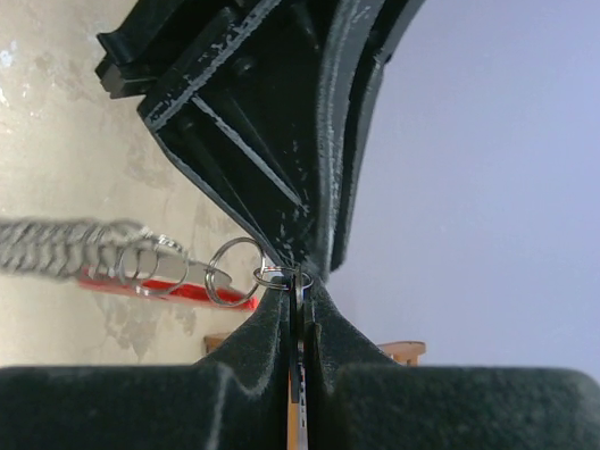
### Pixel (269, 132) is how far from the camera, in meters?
0.139

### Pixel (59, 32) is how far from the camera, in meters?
0.520

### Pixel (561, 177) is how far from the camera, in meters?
0.604

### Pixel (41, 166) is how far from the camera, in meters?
0.490

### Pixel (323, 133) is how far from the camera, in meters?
0.132

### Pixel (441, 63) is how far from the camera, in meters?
0.713

